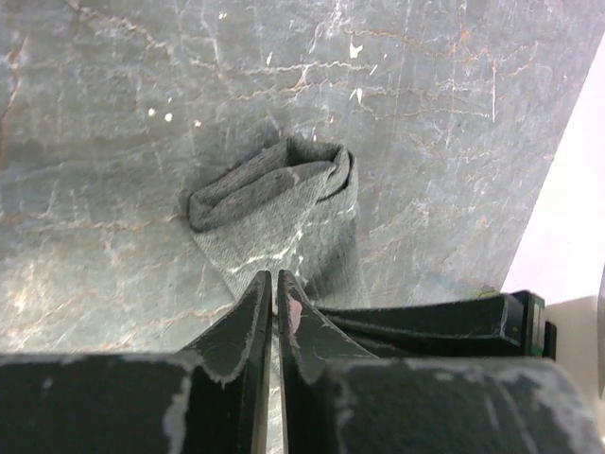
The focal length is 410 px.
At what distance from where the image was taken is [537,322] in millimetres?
177

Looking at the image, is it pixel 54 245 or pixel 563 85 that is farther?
pixel 563 85

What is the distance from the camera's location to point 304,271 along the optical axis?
0.740 ft

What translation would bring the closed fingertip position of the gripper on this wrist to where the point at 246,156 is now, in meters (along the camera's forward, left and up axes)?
(0.042, 0.016, 0.052)

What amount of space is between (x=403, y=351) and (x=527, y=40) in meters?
0.373

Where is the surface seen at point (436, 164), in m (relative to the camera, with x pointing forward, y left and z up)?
(0.350, -0.111, 0.053)

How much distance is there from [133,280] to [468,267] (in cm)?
45.7

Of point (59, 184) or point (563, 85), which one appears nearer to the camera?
point (59, 184)

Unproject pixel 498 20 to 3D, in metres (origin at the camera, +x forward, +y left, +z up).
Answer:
(0.349, -0.163, 0.172)

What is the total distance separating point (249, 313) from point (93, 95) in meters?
0.091

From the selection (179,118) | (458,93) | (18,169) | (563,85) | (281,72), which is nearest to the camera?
(18,169)

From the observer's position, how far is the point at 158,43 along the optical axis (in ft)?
0.464

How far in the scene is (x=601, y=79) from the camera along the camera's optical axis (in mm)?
687

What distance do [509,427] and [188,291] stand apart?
175mm

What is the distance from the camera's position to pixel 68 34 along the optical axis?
12.0 centimetres

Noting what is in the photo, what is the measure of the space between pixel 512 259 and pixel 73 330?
719 millimetres

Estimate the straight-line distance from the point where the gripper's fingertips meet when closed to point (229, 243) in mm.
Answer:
41

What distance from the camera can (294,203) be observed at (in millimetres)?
182

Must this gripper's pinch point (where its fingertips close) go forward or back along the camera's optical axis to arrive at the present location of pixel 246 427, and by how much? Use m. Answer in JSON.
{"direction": "back", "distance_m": 0.096}

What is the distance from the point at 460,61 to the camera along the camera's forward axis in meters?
0.322

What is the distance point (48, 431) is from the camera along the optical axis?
1.13 inches

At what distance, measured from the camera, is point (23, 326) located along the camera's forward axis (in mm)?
138

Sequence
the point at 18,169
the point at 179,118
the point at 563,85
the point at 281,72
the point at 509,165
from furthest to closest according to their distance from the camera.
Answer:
the point at 563,85 → the point at 509,165 → the point at 281,72 → the point at 179,118 → the point at 18,169

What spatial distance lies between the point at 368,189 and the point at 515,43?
0.798ft

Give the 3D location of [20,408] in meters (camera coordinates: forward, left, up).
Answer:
(0.030, 0.022, -0.014)

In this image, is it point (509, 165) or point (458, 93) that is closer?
point (458, 93)

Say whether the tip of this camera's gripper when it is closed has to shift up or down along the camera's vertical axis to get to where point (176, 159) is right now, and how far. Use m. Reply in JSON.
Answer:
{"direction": "up", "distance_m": 0.046}
